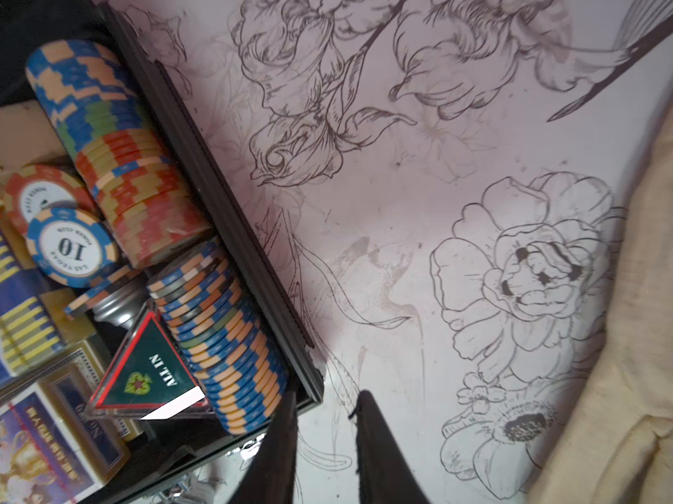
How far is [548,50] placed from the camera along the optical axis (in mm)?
147

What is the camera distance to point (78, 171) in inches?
5.36

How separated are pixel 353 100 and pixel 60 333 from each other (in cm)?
18.4

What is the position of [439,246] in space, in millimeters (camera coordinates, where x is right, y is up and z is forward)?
(56, 3, 161)

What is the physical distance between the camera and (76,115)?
0.395ft

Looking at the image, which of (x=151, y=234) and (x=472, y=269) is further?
(x=472, y=269)

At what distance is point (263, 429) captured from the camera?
14.0 centimetres

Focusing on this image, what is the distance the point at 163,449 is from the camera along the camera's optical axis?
0.501 ft

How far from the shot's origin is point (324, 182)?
16.1 cm

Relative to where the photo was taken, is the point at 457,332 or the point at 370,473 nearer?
the point at 370,473

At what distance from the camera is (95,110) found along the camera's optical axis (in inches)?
4.80

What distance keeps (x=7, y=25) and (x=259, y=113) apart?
0.114 m

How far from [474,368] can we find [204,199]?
0.549 feet

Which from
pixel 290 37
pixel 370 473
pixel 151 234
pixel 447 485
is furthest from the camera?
pixel 447 485

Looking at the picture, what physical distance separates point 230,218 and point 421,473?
0.578ft

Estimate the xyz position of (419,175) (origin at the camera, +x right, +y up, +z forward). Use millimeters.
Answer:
(45, 39, 157)

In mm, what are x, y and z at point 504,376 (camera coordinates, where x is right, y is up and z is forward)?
(94, -65, 166)

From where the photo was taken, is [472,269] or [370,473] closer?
[370,473]

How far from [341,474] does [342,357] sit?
0.070 m

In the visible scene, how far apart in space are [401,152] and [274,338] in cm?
11.4

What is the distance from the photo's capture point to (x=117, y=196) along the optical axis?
123mm

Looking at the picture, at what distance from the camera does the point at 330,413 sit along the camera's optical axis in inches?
6.90

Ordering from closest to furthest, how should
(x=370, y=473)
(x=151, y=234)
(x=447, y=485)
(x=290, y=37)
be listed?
(x=370, y=473), (x=151, y=234), (x=290, y=37), (x=447, y=485)
